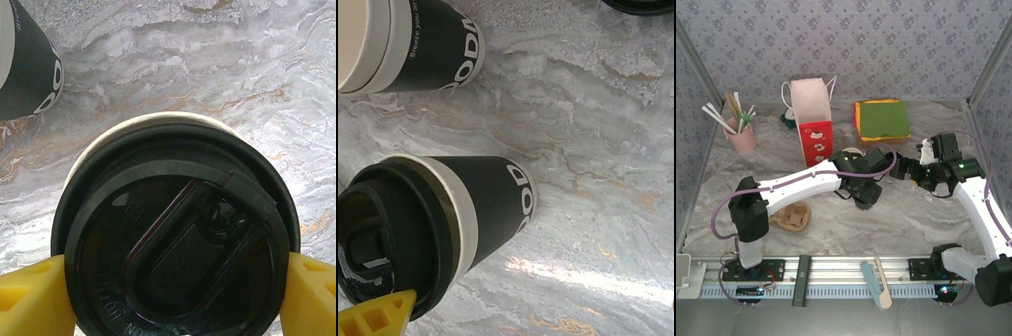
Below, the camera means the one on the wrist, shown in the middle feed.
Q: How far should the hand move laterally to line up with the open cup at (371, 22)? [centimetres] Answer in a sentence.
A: Compared with the fingertips, the open cup at (371, 22) sits off to the side by 6.5 cm left.
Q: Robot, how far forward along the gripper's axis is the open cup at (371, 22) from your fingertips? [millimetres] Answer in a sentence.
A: For the fingertips to be even with the open cup at (371, 22), the arm must advance 134 mm.
